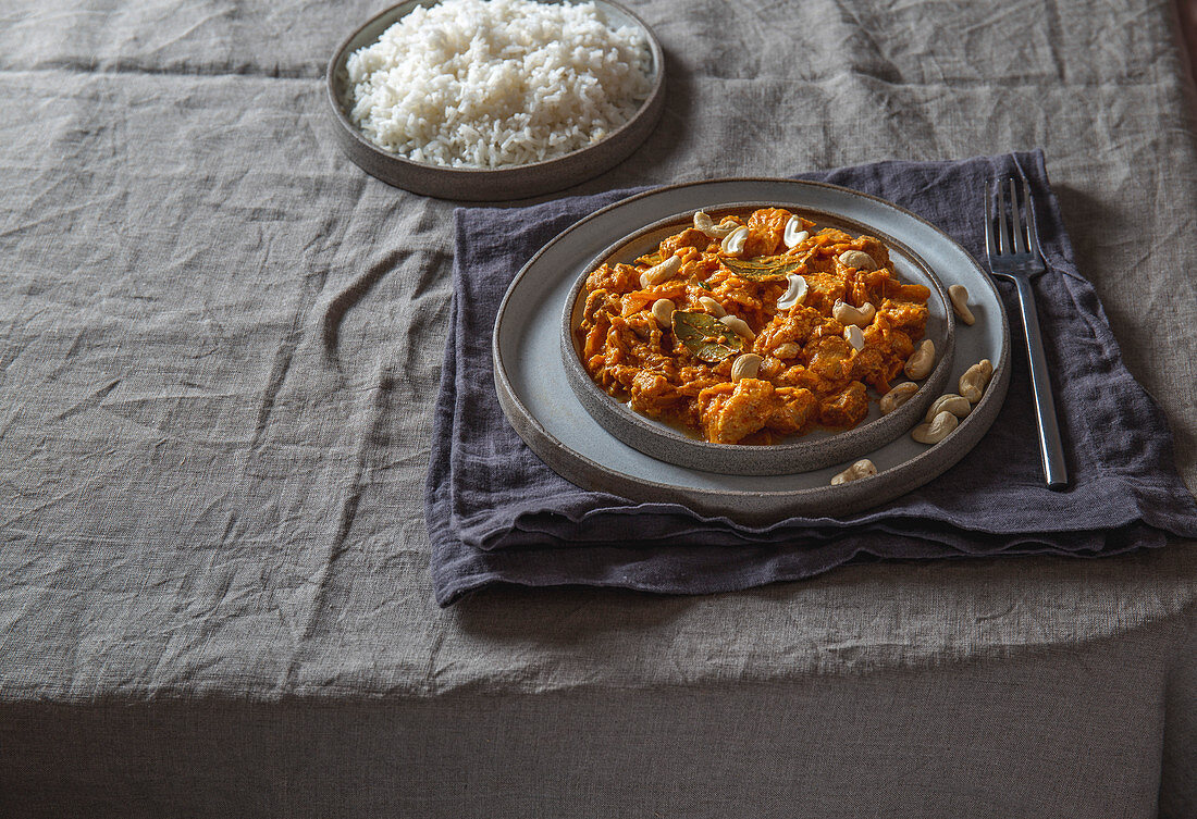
1. What's the camera depth reading for the large gray ceramic plate at (701,488), in cm? Answer in JSON.
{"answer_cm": 64.1}
2. how big is the shallow ceramic bowl at (794,446) lengthwise
[cm] Answer in JSON.
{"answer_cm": 17.3}
3. What width must the gripper clear to close on the fork handle, in cm? Answer in JSON.
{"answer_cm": 0.8}
4. What's the depth to the fork handle, in cm? Answer in JSON.
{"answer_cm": 68.6}
